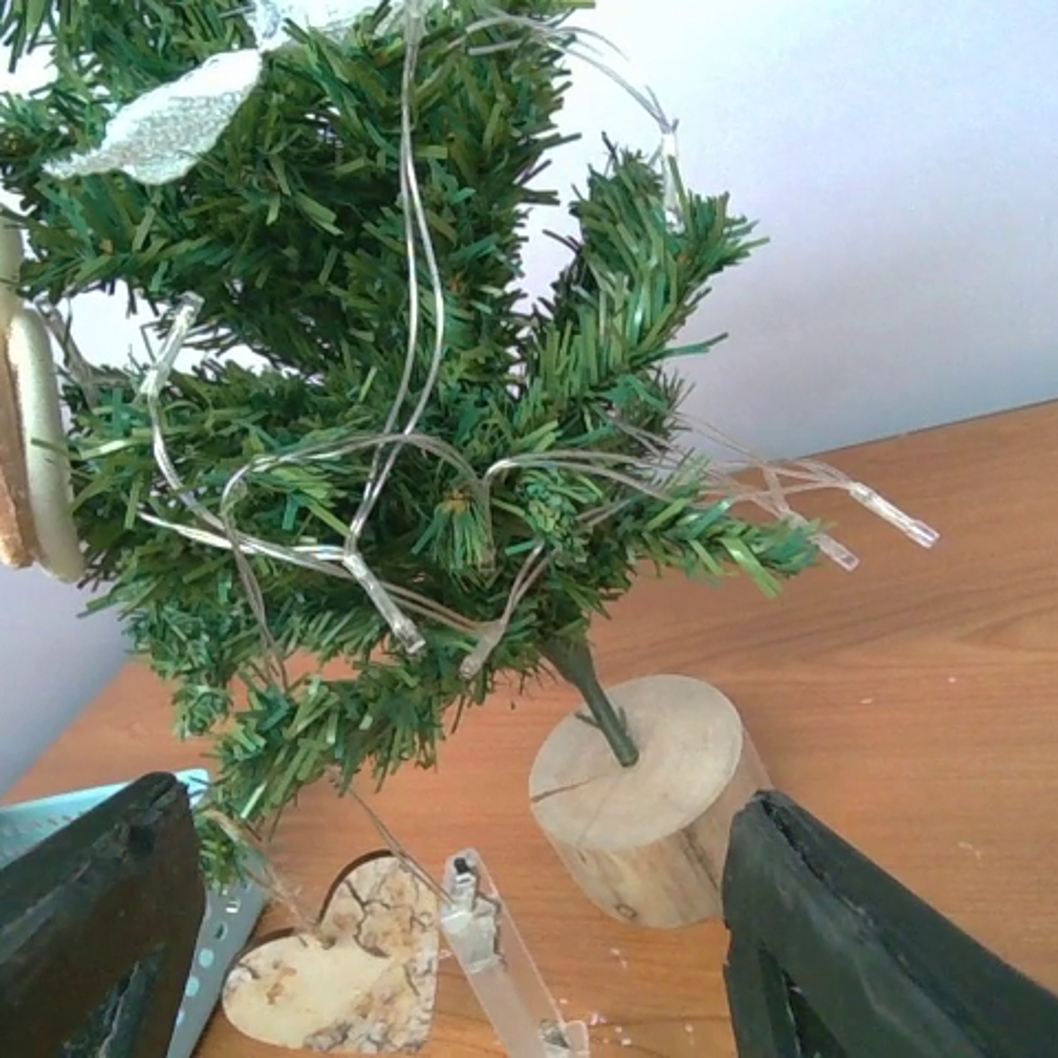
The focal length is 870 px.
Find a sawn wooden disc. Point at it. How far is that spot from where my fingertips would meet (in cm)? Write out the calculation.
Where the fingertips would meet: pixel (470, 818), depth: about 9.6 cm
Sawn wooden disc: pixel (646, 799), depth: about 33.5 cm
Ahead = object depth - fingertip depth = 33.5 - 9.6 = 23.9 cm
Right of the fingertips: about 7.2 cm
Down from the fingertips: about 7.4 cm
Total distance = sqrt(ahead^2 + right^2 + down^2) = sqrt(23.9^2 + 7.2^2 + 7.4^2) = 26.0 cm
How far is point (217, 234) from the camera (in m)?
0.224
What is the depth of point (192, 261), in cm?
21.9
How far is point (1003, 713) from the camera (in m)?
0.345
